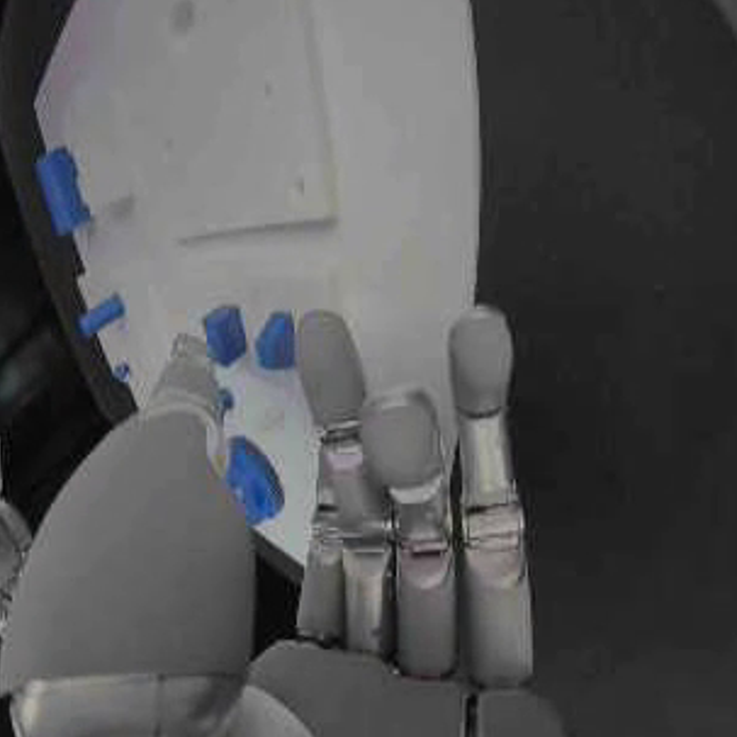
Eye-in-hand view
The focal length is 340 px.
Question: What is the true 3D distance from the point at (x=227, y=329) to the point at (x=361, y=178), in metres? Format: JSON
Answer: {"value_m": 0.086}

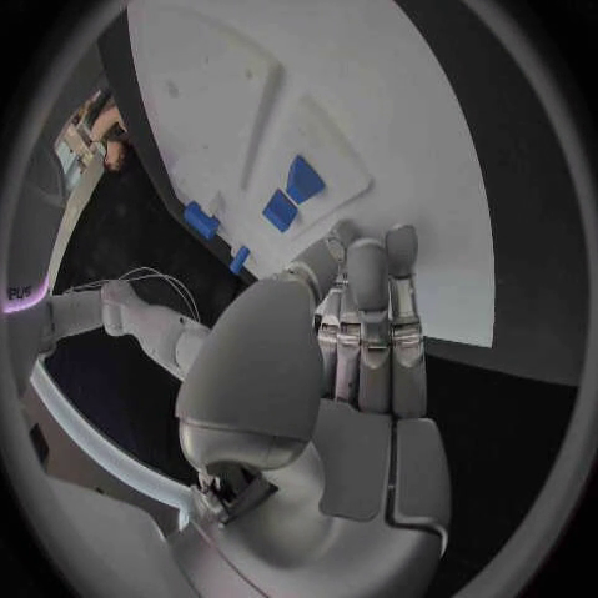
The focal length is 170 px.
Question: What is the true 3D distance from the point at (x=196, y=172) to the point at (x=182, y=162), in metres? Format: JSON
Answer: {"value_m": 0.025}

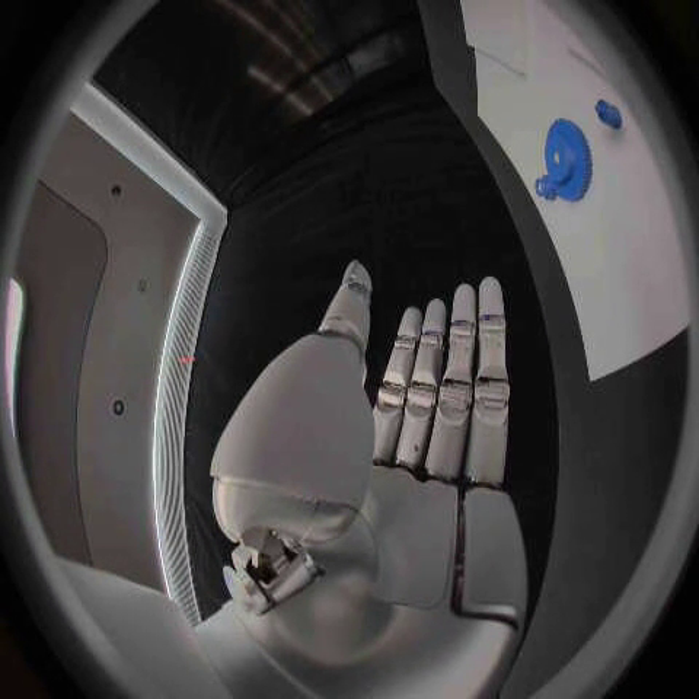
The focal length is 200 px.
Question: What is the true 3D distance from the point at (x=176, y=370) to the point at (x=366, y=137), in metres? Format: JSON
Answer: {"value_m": 1.656}

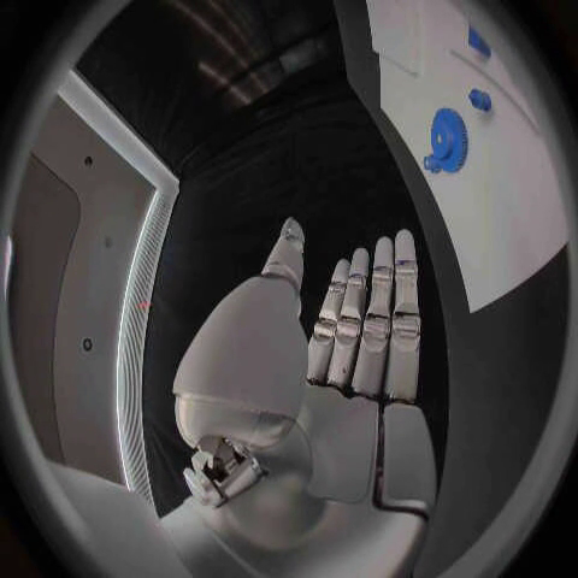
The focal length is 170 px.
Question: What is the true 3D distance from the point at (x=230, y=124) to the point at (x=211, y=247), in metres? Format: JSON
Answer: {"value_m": 0.841}

